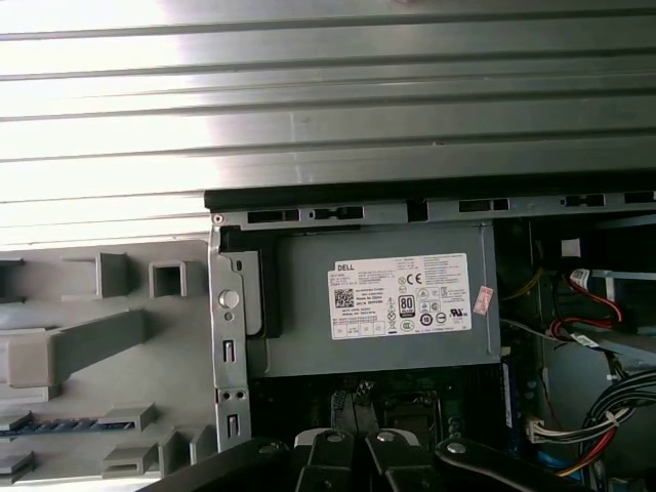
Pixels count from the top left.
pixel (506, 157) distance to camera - 38.5cm.
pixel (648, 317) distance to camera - 29.8cm.
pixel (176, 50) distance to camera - 38.2cm.
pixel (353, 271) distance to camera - 22.3cm.
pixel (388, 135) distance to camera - 38.4cm.
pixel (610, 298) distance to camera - 31.1cm.
